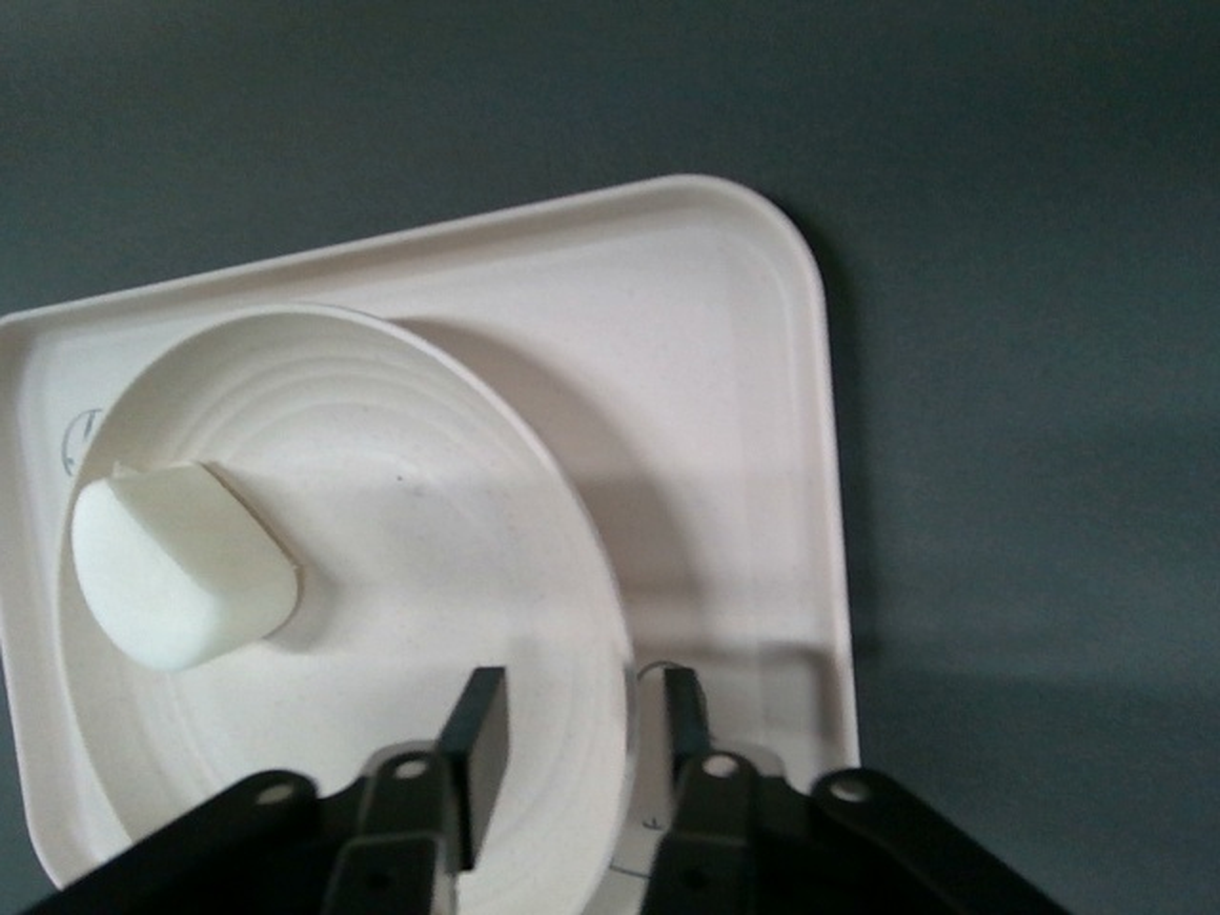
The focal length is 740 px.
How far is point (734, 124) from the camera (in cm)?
17.7
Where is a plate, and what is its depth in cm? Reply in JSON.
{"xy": [422, 553], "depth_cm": 21.3}
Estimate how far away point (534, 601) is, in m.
0.202
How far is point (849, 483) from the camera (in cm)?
17.5
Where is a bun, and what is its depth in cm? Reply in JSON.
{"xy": [182, 570], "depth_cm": 19.3}
